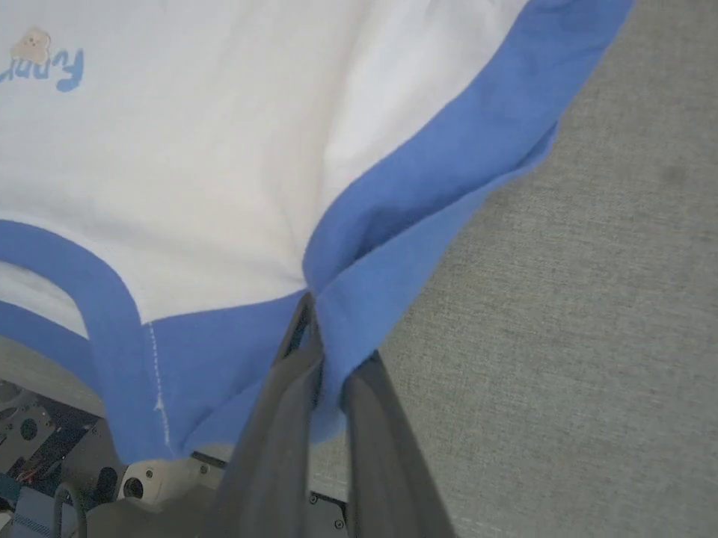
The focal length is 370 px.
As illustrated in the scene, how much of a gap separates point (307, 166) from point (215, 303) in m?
0.069

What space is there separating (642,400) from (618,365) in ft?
0.045

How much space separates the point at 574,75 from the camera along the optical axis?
5.50 inches

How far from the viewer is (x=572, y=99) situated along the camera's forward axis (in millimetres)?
145

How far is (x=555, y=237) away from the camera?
141mm

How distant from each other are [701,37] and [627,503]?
169 millimetres

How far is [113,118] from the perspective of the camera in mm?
163

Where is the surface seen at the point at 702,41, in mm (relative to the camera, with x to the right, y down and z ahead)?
(126, -84, 143)

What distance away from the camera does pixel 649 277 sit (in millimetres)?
137

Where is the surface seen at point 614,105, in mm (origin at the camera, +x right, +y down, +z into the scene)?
(92, -59, 143)

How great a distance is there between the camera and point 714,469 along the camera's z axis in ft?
0.428

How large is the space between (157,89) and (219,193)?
6.4 cm

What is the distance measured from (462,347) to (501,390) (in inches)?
0.79

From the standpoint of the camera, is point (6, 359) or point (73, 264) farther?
point (6, 359)

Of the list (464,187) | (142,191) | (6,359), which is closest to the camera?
(464,187)

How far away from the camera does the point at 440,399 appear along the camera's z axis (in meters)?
0.142

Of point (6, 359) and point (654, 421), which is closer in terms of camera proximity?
point (654, 421)

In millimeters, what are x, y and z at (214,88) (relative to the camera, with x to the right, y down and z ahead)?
(-65, -82, 159)

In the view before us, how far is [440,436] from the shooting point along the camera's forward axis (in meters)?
0.141

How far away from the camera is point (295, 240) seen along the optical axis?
148mm

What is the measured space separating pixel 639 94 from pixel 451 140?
0.238ft

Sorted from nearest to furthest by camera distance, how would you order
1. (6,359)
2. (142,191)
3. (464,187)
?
1. (464,187)
2. (142,191)
3. (6,359)
